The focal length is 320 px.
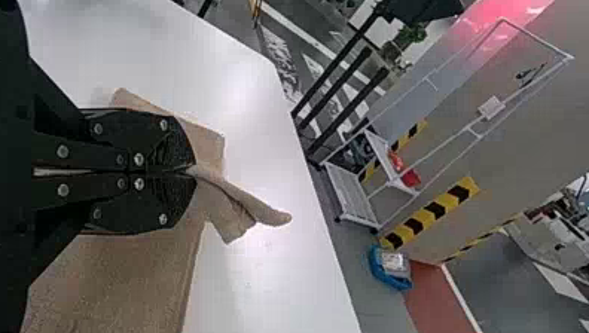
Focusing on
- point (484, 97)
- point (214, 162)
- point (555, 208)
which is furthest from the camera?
point (555, 208)

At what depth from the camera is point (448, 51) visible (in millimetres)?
2648

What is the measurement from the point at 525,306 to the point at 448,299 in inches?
71.47

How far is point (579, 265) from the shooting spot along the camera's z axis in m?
6.270

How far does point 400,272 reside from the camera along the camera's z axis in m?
2.086

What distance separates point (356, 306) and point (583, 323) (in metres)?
5.106

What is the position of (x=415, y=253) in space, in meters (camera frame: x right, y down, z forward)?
(0.961, 0.690, 2.518)

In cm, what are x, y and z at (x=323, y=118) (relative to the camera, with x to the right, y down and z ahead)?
(31.5, -52.1, 349.0)

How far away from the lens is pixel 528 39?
2013mm

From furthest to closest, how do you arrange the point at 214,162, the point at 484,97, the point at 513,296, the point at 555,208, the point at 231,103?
the point at 555,208, the point at 513,296, the point at 484,97, the point at 231,103, the point at 214,162

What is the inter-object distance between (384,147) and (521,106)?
0.886 metres

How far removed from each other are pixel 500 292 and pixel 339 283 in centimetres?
378.7

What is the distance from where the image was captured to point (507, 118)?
196.4cm

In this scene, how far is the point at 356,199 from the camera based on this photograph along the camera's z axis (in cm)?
247.9

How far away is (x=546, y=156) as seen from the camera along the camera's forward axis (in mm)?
1939

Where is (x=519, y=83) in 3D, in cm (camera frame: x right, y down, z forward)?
(138.5, -50.8, 193.2)

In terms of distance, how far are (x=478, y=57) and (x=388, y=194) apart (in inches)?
47.01

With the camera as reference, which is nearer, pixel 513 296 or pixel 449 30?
pixel 449 30

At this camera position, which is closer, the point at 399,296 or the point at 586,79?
the point at 586,79

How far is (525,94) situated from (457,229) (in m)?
1.045

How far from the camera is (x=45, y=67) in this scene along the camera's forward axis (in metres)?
0.443

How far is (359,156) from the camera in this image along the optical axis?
2.916 m

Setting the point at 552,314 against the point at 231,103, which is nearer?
the point at 231,103
